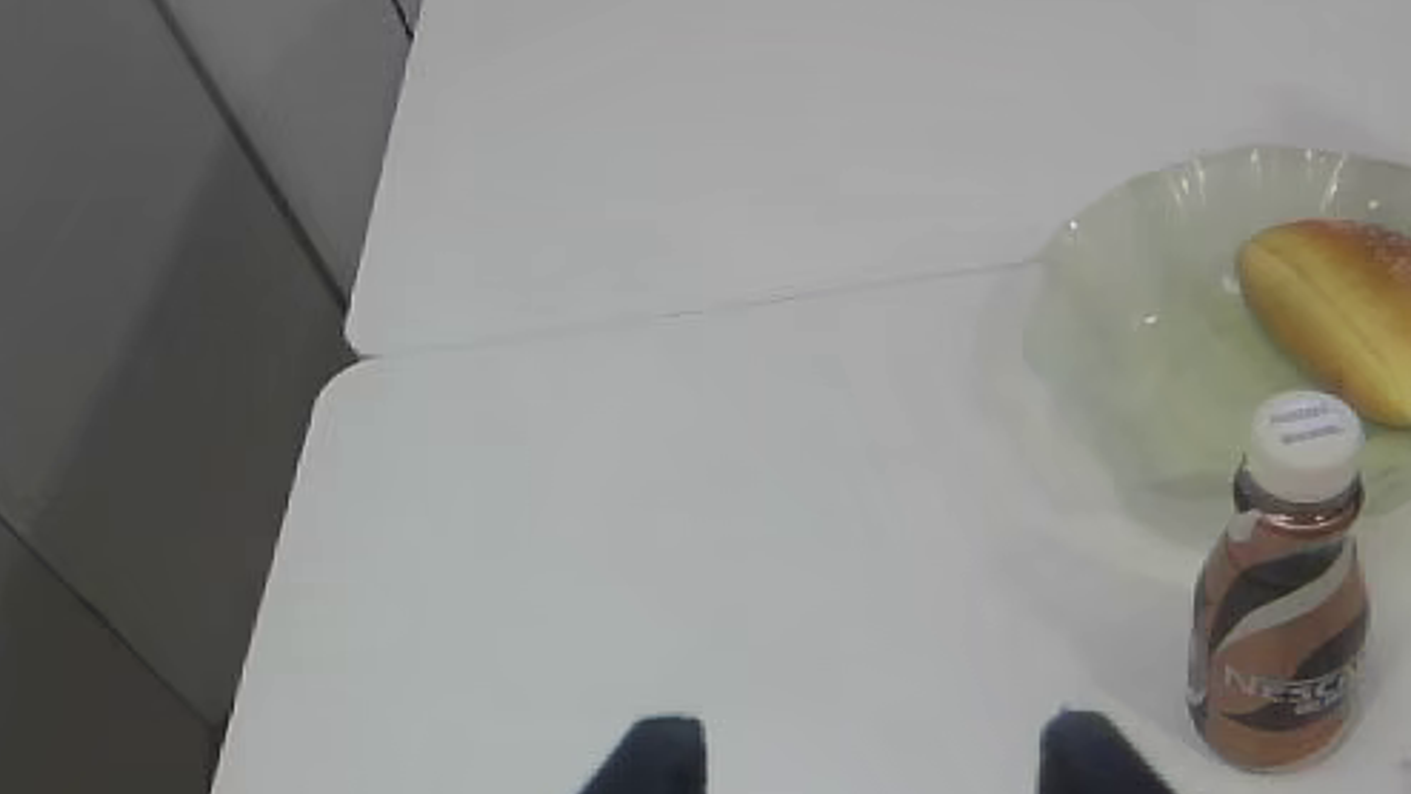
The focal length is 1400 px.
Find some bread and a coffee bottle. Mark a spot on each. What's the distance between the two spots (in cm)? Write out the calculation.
Bread: pixel (1349, 298), depth: about 58.7 cm
Coffee bottle: pixel (1281, 592), depth: about 43.9 cm
Offset across the image: about 13.0 cm
Depth offset = 58.7 - 43.9 = 14.8 cm
Total distance = sqrt(offset across the image^2 + depth offset^2) = sqrt(13.0^2 + 14.8^2) = 19.7 cm
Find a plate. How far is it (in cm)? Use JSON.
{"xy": [1155, 361], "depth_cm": 64.7}
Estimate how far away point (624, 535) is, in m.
0.633
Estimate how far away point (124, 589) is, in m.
1.243
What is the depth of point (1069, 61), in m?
0.816
